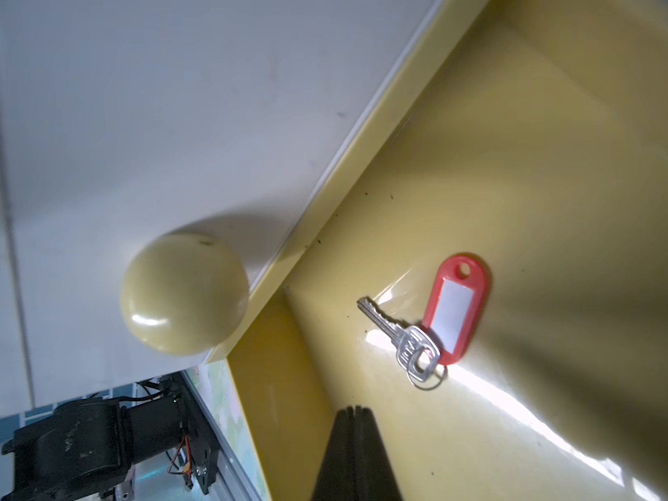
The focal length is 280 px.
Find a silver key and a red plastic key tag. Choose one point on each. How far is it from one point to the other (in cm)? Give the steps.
Silver key: at (412, 341), depth ≈ 14.1 cm
Red plastic key tag: at (459, 284), depth ≈ 12.4 cm
Offset in the image plane ≈ 3.3 cm
Depth offset = 14.1 − 12.4 = 1.7 cm
Total distance = √(offset in the image plane² + depth offset²) = √(3.3² + 1.7²) = 3.7 cm
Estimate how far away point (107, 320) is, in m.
0.09
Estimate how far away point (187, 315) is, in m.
0.07
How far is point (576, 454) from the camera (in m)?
0.10
